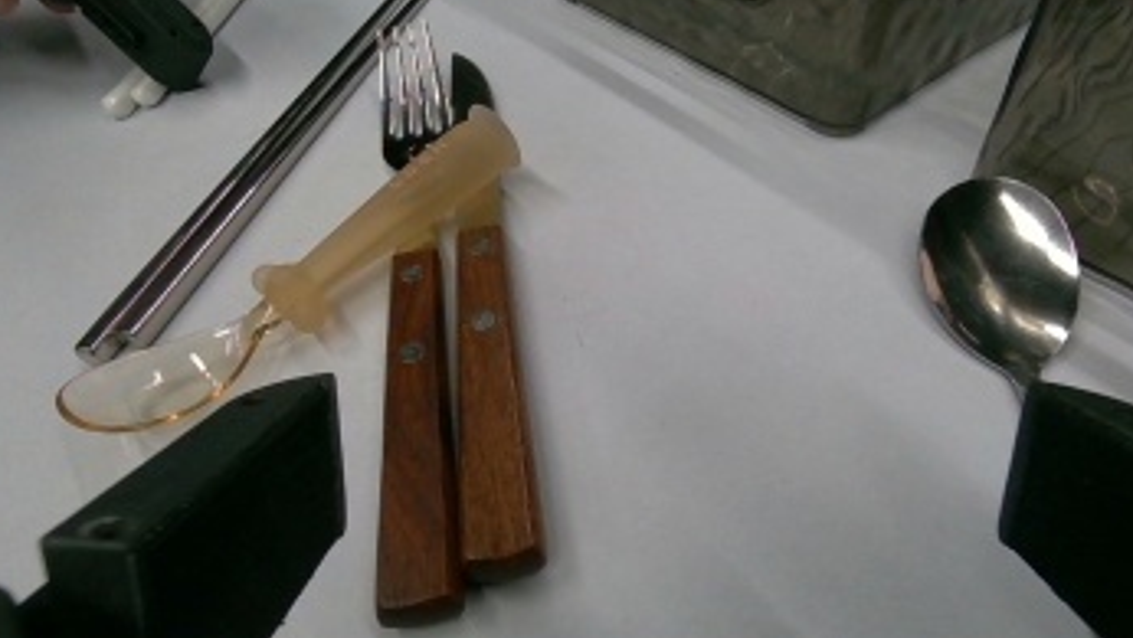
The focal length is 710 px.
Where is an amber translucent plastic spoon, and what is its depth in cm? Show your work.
Pixel: (312, 276)
Opposite edges: (89, 427), (516, 141)
Apparent span = √((516 - 89)² + (427 - 141)²) = 514 px
Real span ≈ 12.5 cm
Distance from the camera = focal length × real span / apparent span = 710 × 12.5 / 514 = 17.3 cm
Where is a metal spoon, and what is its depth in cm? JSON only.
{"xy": [1000, 263], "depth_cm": 16.7}
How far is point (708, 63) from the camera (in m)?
0.247
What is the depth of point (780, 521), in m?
0.144
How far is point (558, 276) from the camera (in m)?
0.193
